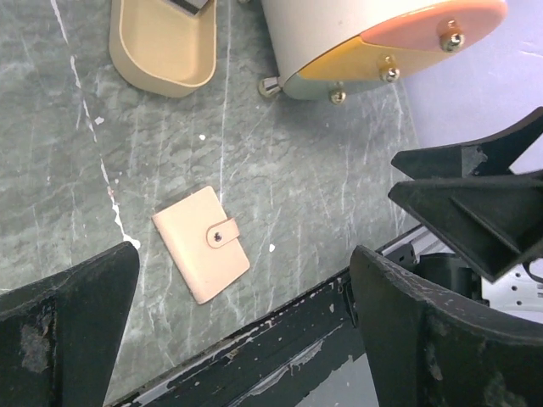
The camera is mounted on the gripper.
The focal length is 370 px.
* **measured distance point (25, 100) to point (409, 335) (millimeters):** 350
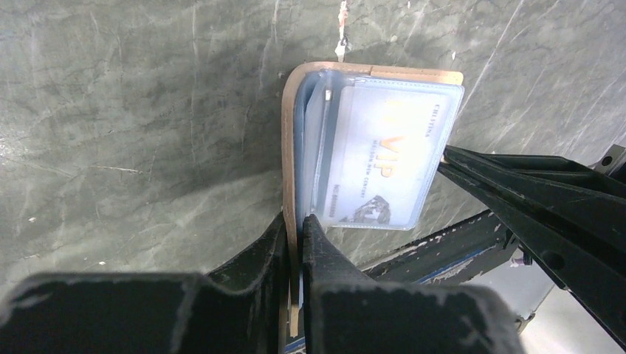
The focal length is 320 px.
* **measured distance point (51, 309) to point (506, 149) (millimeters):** 331
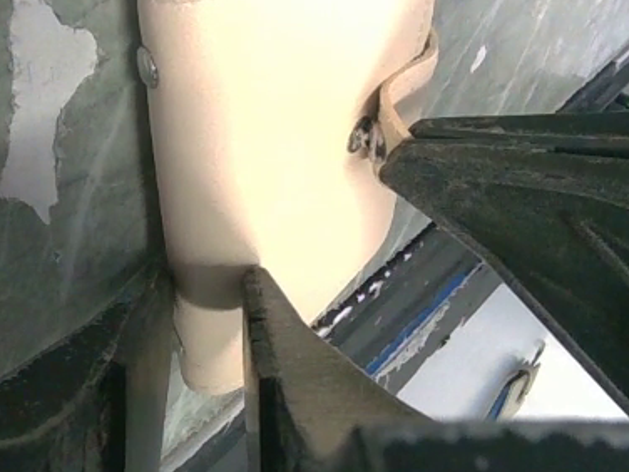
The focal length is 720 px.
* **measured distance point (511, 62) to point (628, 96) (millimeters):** 194
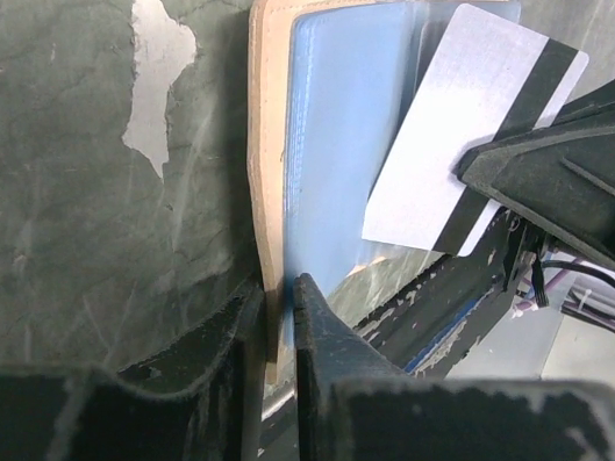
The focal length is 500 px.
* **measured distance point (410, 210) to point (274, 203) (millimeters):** 75
